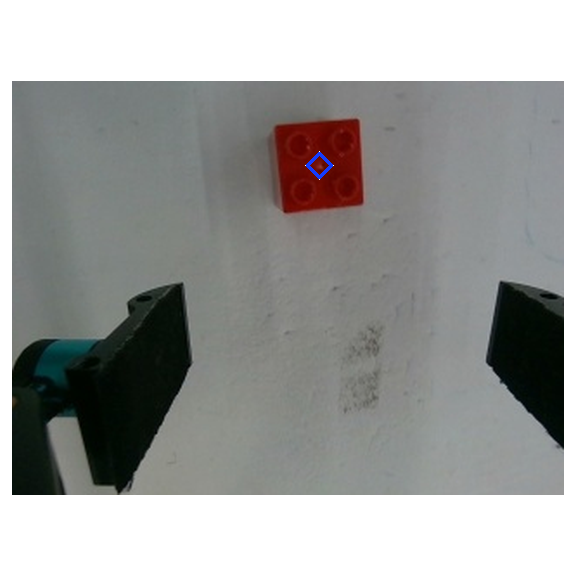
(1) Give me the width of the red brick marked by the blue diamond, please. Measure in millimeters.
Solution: around 30 millimeters
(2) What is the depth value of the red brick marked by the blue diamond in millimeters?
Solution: around 138 millimeters
